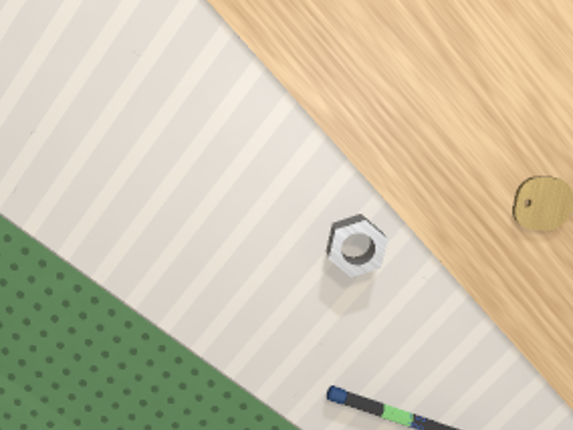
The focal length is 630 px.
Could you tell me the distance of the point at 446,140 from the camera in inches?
12.24

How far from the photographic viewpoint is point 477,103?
308mm

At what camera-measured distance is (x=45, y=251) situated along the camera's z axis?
113.5 cm

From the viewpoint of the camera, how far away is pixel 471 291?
1.082 feet

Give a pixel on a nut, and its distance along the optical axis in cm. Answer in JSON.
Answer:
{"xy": [362, 261], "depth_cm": 31.6}

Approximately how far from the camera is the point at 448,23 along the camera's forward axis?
29.9 centimetres

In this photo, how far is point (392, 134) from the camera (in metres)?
0.309

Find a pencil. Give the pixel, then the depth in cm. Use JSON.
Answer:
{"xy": [402, 416], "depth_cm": 33.9}

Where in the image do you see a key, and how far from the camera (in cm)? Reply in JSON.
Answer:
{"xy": [555, 204], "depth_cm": 31.7}
